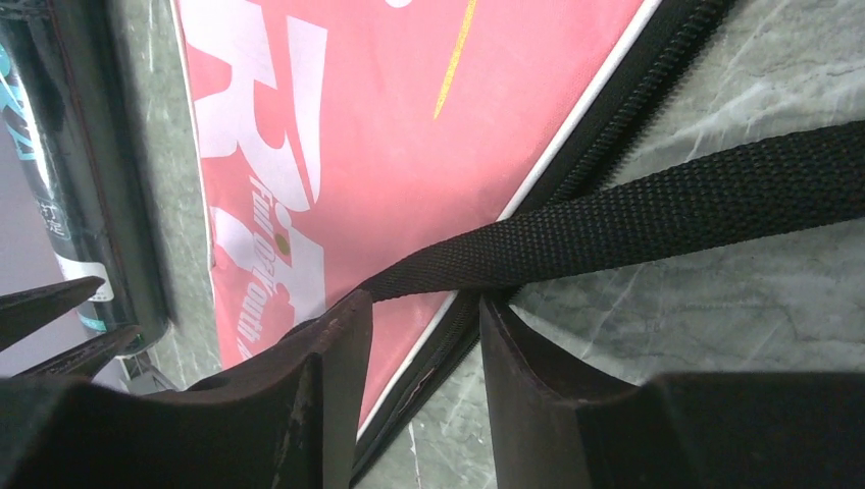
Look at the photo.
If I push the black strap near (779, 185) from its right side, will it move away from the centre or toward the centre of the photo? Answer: toward the centre
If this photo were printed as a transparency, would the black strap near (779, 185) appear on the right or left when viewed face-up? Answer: right
